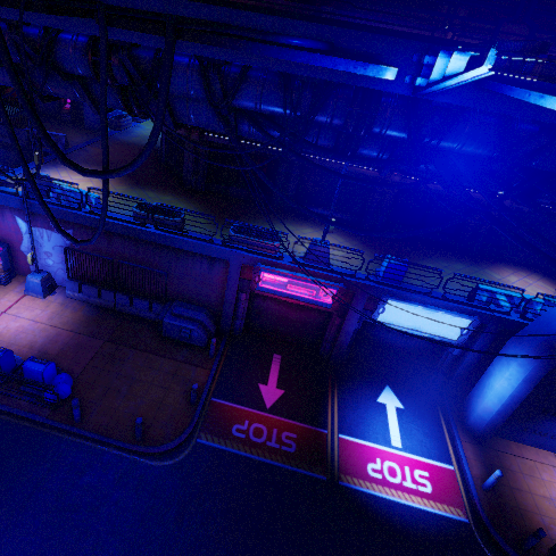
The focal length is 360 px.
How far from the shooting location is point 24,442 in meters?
11.9

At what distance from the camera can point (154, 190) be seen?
18.9 m

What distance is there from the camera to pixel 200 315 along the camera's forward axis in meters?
16.1

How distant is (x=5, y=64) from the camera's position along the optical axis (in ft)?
10.8

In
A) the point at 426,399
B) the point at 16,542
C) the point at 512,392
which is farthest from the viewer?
the point at 426,399

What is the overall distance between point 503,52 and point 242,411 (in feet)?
46.6

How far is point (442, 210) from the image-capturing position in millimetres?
19470

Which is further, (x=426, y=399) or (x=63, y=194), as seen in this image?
(x=426, y=399)

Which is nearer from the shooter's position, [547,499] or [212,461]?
[212,461]

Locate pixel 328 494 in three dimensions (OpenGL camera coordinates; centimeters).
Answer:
(159, -713, -1301)

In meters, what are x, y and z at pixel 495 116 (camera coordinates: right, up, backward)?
(3.63, 2.75, -6.25)

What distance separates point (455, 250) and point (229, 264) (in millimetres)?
12188

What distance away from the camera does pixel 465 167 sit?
7.20m

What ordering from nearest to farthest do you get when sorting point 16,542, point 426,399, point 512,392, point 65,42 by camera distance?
point 65,42, point 16,542, point 512,392, point 426,399

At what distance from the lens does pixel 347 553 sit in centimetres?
1179

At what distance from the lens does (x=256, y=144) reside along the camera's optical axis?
17811 millimetres

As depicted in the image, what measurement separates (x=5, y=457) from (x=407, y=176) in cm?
1945

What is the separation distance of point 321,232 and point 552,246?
37.3 ft

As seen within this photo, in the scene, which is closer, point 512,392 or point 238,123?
point 238,123

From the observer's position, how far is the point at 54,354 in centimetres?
1453

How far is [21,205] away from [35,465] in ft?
34.3

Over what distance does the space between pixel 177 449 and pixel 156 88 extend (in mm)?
11559

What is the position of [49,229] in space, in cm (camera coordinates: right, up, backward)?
(-1059, 228, -1584)
